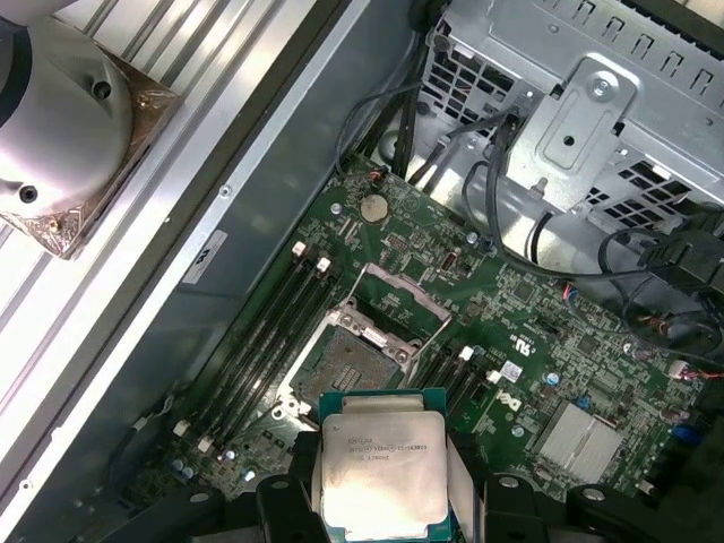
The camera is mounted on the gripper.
- straight-line distance point (653,24) to the motherboard near (532,341): 20.4 centimetres
- the motherboard near (532,341) camera distance: 31.9 centimetres
- d(point (481,311), point (639,281)): 11.4 centimetres
- farther object (point (112,53) | point (115,419)): point (112,53)
- point (481,311) observed depth: 32.1 centimetres
